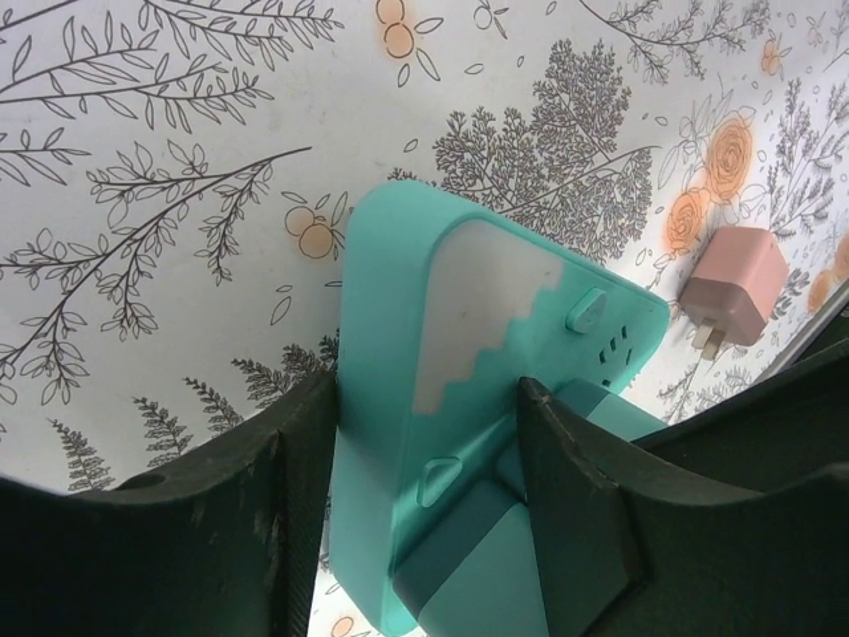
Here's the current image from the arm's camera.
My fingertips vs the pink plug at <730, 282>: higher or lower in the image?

In the image, the fingertips appear lower than the pink plug at <730, 282>.

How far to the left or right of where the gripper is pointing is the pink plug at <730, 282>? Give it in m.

Estimate: 0.140 m right.

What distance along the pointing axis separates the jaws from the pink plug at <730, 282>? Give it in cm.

The pink plug at <730, 282>: 8.5 cm.

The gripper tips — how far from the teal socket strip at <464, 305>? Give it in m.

Close to 0.035 m.

